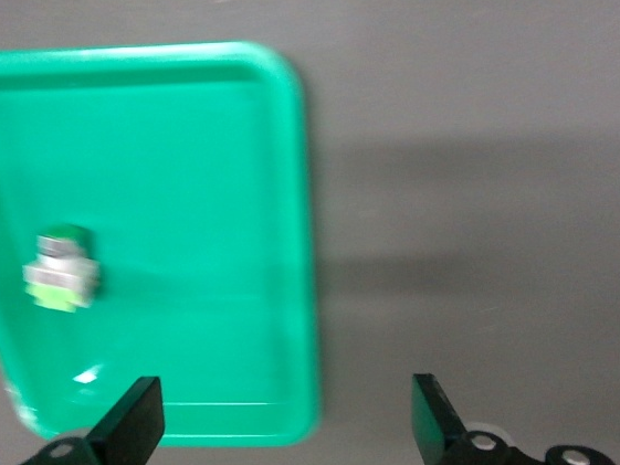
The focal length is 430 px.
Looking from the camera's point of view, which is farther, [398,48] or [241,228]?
[241,228]

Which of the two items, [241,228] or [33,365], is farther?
[33,365]

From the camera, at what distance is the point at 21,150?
1.060 feet

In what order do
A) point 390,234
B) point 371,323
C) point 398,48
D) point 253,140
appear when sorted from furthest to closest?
point 371,323, point 390,234, point 253,140, point 398,48

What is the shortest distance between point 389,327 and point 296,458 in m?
0.176

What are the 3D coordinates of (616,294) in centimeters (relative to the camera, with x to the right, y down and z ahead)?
(24.6, 5.0, 33.7)

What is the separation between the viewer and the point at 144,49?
27.5cm

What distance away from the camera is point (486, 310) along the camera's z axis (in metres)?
0.349

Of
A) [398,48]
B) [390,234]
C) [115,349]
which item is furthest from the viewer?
[115,349]

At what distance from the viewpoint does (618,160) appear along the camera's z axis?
0.986 ft

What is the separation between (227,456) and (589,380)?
1.139ft

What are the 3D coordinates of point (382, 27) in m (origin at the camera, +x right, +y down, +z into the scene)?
(0.048, -0.134, 0.280)

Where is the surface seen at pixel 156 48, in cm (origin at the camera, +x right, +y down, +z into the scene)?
(-9.7, -11.7, 27.4)

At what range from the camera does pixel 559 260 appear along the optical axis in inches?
12.99

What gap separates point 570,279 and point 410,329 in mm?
133

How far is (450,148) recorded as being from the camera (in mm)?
305

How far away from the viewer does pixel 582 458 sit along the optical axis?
0.303ft

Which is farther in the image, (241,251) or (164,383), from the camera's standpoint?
(164,383)

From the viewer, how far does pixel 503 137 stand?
0.300 m

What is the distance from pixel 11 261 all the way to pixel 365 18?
1.083 feet

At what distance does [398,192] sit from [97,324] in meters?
0.280

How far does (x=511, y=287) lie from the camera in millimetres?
340

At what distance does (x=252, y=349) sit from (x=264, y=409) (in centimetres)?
6.4
